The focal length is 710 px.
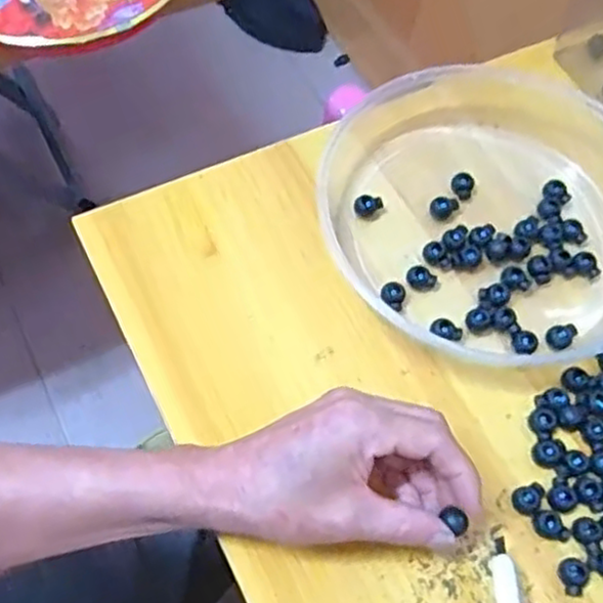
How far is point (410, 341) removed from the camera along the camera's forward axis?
461 mm

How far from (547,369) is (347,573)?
7.03 inches

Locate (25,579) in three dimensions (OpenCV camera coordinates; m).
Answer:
(-0.201, 0.203, 0.494)

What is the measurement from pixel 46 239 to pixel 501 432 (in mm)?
819

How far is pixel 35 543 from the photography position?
1.151 feet

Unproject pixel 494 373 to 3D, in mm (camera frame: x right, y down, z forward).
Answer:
(120, 46, 458)

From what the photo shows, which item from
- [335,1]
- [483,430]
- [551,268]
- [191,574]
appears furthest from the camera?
[335,1]

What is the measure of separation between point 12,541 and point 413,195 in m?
0.34

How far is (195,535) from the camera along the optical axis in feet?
1.86

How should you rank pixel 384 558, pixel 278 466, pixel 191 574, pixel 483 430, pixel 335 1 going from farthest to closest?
pixel 335 1, pixel 191 574, pixel 483 430, pixel 384 558, pixel 278 466

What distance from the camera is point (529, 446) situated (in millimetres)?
435

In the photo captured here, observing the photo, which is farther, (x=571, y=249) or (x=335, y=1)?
(x=335, y=1)

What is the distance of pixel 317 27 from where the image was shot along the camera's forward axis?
138.8 centimetres

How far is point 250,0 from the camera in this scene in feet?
4.54

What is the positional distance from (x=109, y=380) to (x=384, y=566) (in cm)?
63.1

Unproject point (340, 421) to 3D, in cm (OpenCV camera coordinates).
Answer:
(1.9, 5.8, 34.6)

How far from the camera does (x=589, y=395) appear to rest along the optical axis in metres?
0.45

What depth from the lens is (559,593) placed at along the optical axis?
1.298 ft

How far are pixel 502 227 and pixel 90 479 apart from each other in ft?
1.06

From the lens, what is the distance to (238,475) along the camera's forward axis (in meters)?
0.35

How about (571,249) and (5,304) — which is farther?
(5,304)

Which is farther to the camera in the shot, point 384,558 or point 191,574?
point 191,574

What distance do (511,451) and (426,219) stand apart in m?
0.17
